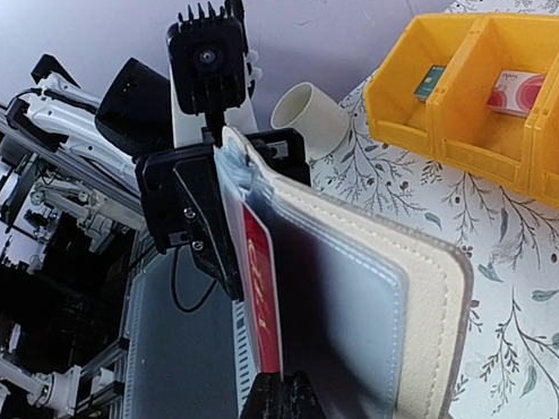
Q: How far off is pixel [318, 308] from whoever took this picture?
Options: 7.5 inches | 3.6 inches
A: 3.6 inches
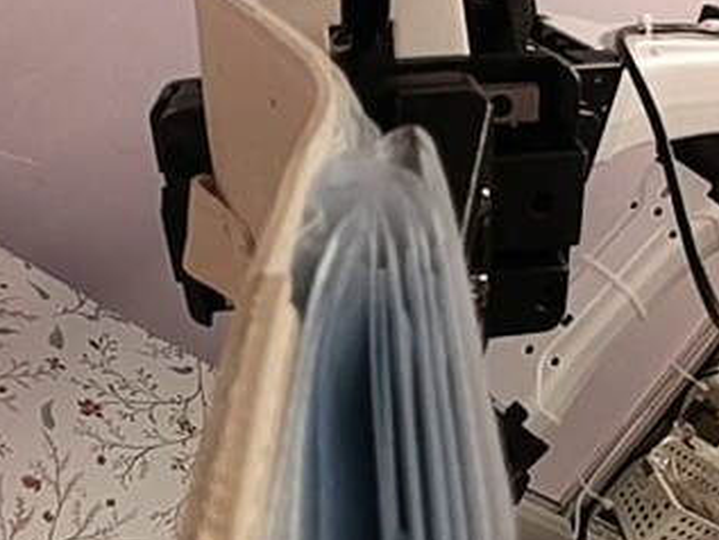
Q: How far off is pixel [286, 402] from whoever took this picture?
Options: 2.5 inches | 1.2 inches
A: 2.5 inches
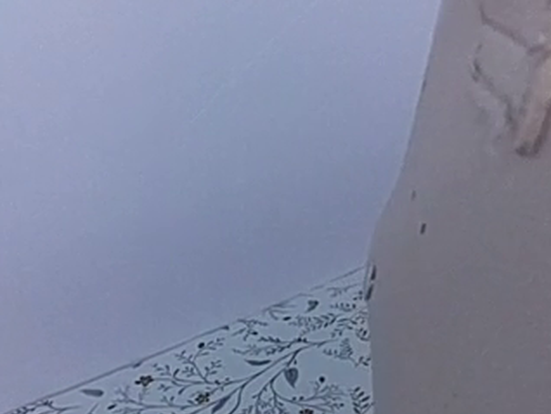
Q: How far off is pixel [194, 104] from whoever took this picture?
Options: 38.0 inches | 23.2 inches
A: 23.2 inches
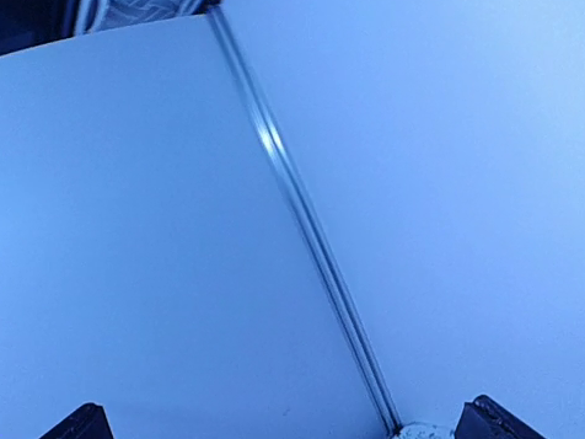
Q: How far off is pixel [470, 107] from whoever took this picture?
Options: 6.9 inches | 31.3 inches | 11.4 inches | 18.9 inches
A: 18.9 inches
